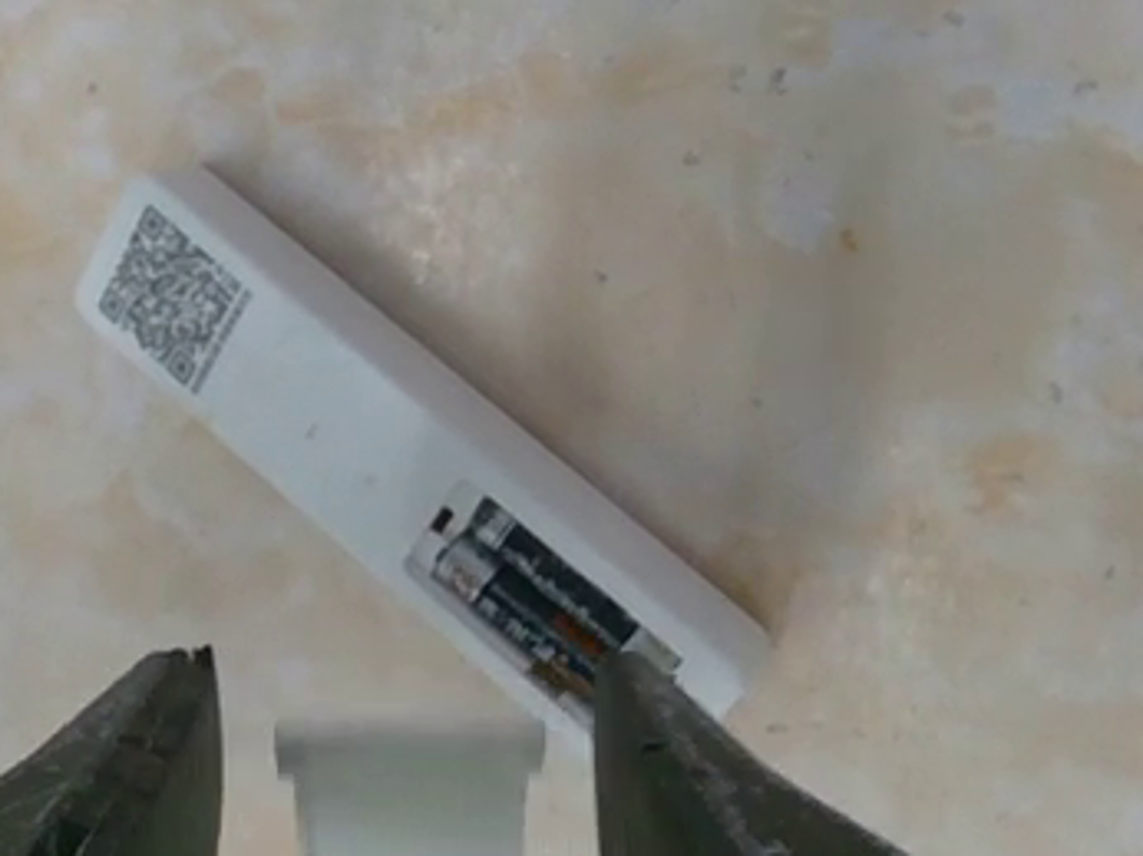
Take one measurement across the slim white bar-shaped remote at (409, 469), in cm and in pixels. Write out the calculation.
True size: about 3.9 cm
Endpoints: (344, 549), (475, 391)
Size in the image = sqrt((475 - 344)^2 + (549 - 391)^2) = 205 px
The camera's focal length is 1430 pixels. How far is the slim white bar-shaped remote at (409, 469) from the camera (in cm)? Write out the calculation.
Distance = focal length * true size / size in the image = 1430 * 3.9 / 205 = 27.2 cm
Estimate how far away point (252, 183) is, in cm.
28.5
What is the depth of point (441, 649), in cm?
29.2
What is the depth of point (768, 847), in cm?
9.2
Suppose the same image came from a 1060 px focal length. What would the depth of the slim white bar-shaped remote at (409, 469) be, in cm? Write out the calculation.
Distance = focal length * true size / size in the image = 1060 * 3.9 / 205 = 20.2 cm
